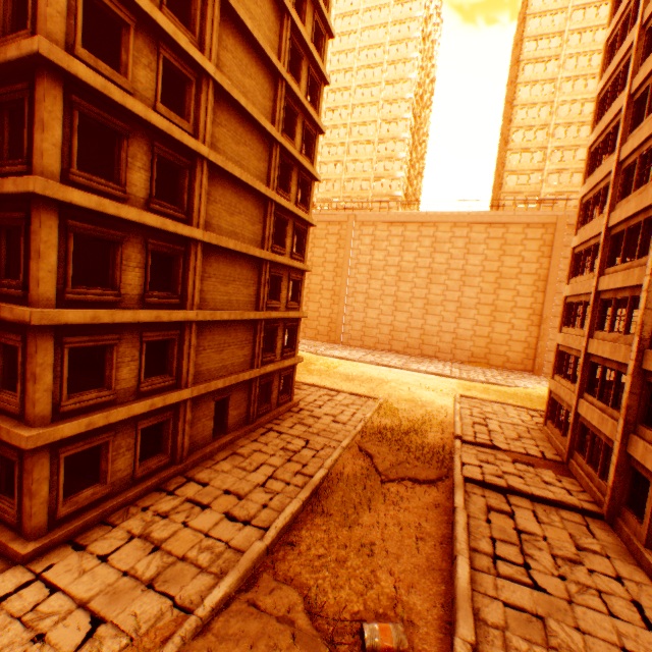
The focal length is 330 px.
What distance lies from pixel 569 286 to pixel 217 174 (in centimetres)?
2049

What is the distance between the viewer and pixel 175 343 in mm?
12398

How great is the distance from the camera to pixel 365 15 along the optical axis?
53.6 meters

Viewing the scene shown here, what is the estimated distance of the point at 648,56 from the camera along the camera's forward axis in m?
14.8

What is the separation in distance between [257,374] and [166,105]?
1245cm

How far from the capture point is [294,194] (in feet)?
64.1

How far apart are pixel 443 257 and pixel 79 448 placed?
41077 mm

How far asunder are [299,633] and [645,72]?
23.4 m

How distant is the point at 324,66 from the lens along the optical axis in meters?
20.8

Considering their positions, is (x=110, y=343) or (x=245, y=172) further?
(x=245, y=172)

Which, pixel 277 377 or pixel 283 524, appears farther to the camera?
pixel 277 377

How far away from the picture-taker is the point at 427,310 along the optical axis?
140 feet

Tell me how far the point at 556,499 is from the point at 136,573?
570 inches

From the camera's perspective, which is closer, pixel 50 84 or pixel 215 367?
pixel 50 84

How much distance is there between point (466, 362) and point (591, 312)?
26233 millimetres

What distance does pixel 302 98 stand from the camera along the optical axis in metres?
18.1

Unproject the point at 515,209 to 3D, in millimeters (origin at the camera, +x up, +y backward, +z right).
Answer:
(16694, -46656, 27192)

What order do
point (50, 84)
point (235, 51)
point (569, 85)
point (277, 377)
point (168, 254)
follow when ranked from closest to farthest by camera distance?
point (50, 84)
point (168, 254)
point (235, 51)
point (277, 377)
point (569, 85)

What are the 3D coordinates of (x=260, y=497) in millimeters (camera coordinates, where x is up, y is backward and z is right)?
(-6335, -12031, -2425)

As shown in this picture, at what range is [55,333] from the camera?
8586mm

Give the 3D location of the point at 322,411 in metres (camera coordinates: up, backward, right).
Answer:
(-5.74, -22.02, -0.24)

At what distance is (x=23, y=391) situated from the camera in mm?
8633

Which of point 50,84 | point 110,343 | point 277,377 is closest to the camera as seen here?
point 50,84
